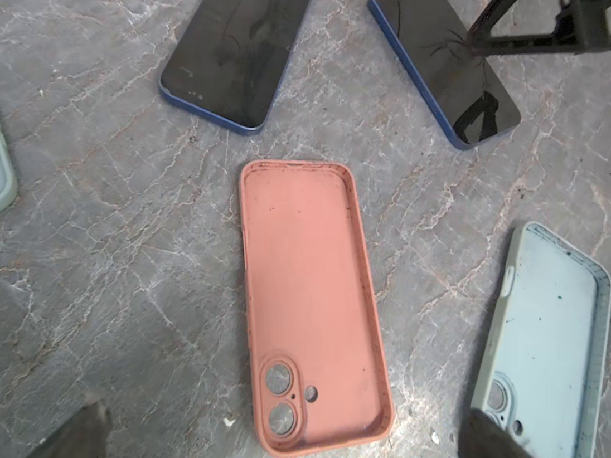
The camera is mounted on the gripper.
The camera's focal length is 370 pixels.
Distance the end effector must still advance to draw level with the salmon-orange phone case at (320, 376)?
about 3.2 inches
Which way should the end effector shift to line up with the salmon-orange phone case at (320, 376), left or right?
right
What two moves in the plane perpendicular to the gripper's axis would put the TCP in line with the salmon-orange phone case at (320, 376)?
right: 0.9 inches, down: 3.1 inches
